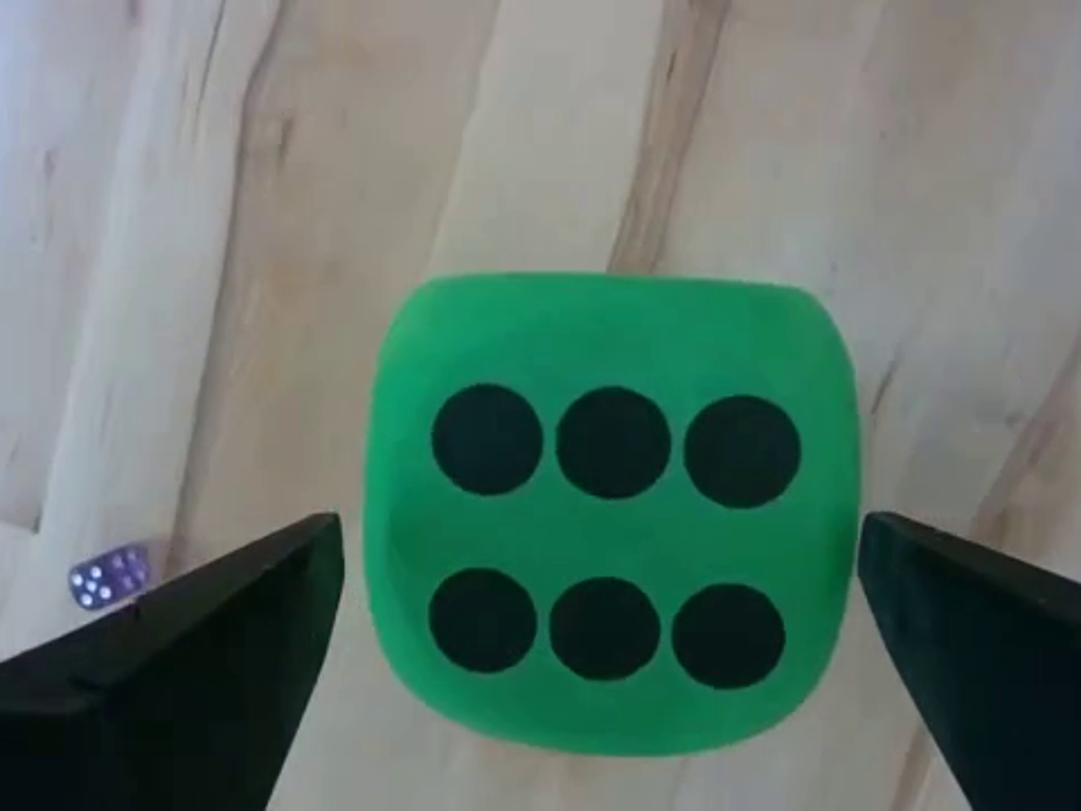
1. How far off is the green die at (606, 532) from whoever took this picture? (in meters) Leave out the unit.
0.110
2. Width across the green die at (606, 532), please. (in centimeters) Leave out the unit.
7.5
